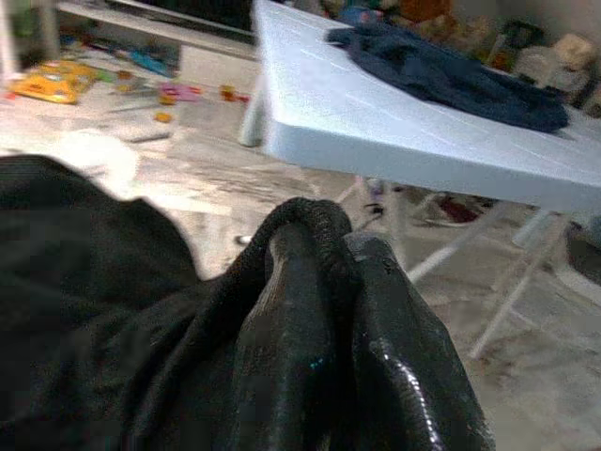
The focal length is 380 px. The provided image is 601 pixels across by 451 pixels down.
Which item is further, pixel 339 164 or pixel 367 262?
pixel 339 164

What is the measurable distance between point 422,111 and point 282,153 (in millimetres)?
232

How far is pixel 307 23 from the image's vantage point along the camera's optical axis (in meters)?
0.843

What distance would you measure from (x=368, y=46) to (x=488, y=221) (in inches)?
16.13

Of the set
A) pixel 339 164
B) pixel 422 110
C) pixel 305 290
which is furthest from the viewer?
pixel 422 110

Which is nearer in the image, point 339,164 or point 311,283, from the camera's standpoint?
point 311,283

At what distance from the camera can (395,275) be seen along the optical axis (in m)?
0.071

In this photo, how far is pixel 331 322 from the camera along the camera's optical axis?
61 millimetres

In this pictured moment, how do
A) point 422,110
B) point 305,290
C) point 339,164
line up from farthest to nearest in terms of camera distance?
point 422,110 > point 339,164 > point 305,290

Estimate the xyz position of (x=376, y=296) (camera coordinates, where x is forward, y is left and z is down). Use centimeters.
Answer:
(6.4, -1.2, 1.2)

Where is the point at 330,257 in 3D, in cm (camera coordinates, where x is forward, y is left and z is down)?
(7.1, -0.5, 0.6)

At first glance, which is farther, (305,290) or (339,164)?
(339,164)

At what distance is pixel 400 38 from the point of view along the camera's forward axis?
1.837ft

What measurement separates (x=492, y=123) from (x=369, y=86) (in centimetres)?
19.7

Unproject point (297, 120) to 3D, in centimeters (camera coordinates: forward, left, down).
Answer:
(36.6, 0.6, -10.1)

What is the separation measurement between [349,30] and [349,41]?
0.041 m

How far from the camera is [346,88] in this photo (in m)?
0.492

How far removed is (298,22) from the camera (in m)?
0.821

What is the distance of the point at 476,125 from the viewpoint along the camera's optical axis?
0.529 metres

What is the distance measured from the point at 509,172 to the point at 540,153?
122mm

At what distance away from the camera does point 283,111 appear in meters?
0.380

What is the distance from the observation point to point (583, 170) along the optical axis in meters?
0.502

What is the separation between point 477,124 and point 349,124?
0.247 meters
